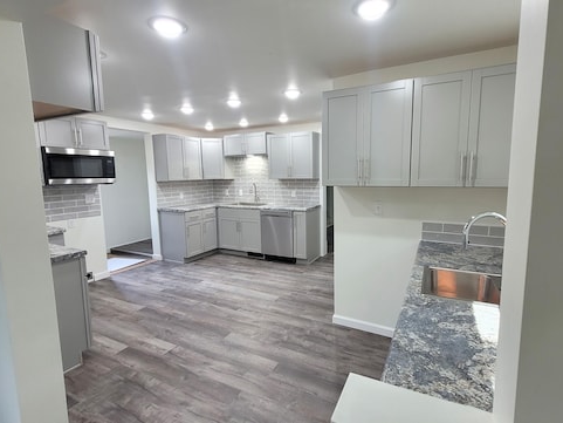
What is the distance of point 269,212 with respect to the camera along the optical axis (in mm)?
5064

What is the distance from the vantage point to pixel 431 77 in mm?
2043

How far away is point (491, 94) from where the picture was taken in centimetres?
187

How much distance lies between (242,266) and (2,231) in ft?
12.3

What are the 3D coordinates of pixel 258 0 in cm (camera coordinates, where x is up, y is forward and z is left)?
(109, 154, 11)

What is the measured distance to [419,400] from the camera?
0.59 meters

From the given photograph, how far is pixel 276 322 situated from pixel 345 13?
2.68m

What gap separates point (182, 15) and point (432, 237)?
2.36 metres

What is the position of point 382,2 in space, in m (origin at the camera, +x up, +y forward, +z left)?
(1.09, 1.49, -0.53)

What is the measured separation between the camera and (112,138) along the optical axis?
242 inches

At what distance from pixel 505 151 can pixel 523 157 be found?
6.27 feet

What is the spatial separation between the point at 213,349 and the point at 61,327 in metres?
1.15

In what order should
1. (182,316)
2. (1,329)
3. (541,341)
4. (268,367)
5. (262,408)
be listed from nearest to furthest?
(541,341)
(1,329)
(262,408)
(268,367)
(182,316)

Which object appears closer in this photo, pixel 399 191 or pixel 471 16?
pixel 471 16

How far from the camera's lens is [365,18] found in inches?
64.6

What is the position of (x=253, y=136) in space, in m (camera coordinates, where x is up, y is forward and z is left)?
(1.35, 5.35, 0.48)

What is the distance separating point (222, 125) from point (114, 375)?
13.9 ft

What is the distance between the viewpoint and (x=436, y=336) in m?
1.05

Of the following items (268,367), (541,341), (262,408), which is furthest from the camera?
(268,367)

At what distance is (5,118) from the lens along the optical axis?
1324mm

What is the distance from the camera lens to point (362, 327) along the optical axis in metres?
2.78

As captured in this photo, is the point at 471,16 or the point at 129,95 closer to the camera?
the point at 471,16

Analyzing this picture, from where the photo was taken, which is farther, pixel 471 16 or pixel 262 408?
pixel 262 408
